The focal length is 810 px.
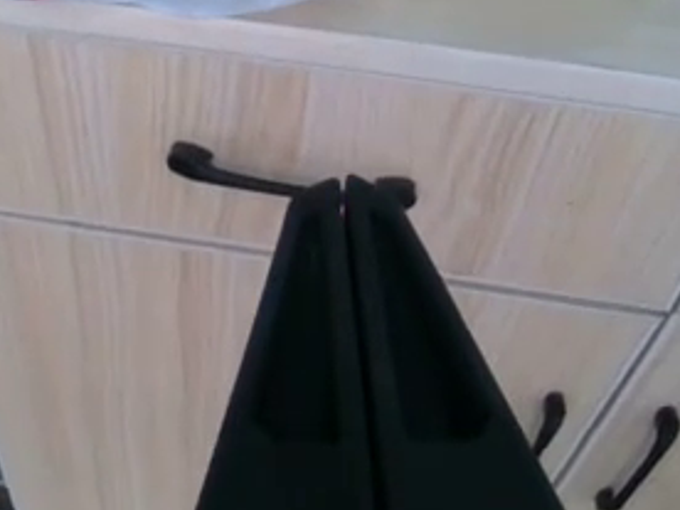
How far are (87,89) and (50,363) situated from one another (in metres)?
0.236

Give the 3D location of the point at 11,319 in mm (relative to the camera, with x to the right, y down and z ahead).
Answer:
(-214, 42, 515)

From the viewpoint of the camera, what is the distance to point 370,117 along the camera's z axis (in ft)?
1.277

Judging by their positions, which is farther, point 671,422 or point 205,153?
point 671,422

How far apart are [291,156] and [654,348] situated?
0.246m

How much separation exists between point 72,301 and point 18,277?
0.118ft

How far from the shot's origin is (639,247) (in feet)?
1.425

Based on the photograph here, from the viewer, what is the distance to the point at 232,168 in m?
0.416

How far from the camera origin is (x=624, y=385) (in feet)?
1.701

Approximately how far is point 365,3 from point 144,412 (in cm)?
34.6

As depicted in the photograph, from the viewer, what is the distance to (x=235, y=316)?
0.500 meters

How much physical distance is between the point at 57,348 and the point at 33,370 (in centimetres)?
3.5

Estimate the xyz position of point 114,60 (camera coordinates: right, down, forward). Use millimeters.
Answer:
(-107, -92, 375)

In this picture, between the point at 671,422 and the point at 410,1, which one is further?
the point at 671,422

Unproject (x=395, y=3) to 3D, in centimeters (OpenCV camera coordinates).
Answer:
(2.6, -11.8, 38.0)

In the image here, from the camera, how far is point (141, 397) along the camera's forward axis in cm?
57.0

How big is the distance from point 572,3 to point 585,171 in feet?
0.269

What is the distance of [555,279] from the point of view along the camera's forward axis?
0.457 meters

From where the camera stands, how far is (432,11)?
0.379m

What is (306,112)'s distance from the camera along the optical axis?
0.389 meters
